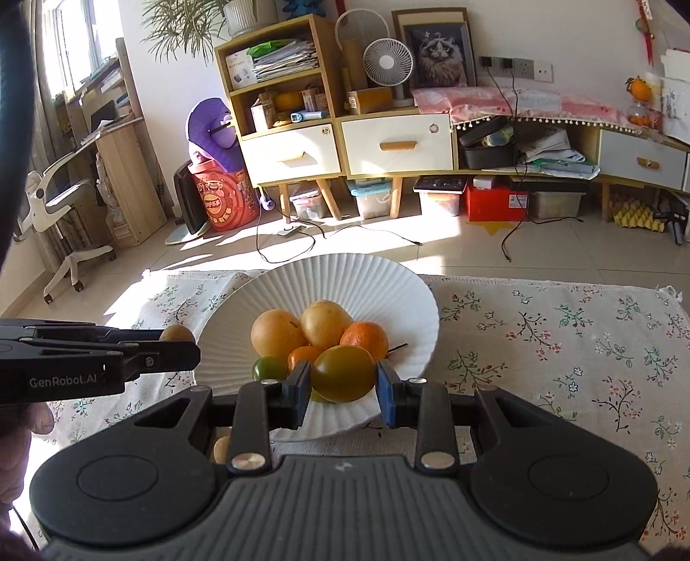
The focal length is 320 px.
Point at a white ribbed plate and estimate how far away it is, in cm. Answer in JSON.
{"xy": [379, 291], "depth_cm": 29.5}
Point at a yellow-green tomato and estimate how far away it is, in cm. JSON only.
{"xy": [343, 374], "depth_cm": 13.5}
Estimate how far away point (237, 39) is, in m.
0.814
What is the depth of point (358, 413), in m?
0.188
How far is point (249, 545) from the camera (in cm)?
3.3
